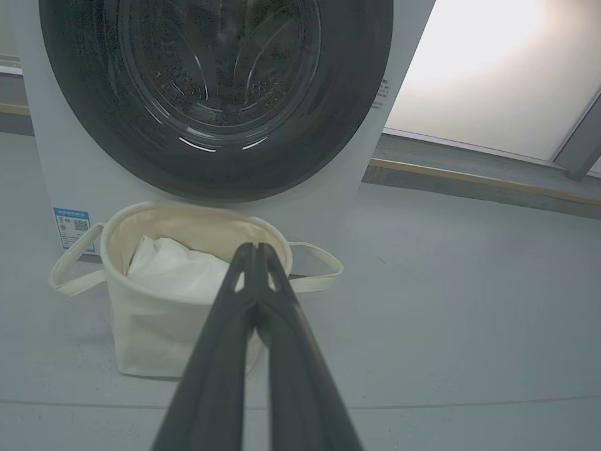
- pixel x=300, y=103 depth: 50.8 centimetres.
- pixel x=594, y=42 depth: 148.5 centimetres.
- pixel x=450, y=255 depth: 105.2 centimetres.
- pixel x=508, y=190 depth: 155.1 centimetres.
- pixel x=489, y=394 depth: 67.0 centimetres.
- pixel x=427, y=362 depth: 69.2 centimetres.
